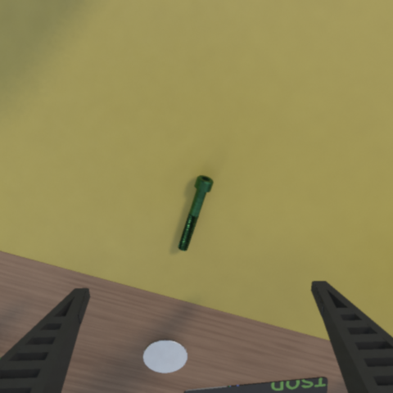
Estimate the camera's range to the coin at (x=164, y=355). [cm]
Approx. 23.2 cm.

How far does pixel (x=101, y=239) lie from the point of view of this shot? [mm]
Approx. 200 mm.

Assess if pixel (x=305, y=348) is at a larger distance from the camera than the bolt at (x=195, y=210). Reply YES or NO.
YES.

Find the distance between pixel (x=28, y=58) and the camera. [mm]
Approx. 163 mm.

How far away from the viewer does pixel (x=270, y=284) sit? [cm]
Approx. 21.6 cm.

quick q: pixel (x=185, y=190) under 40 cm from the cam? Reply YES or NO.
YES.

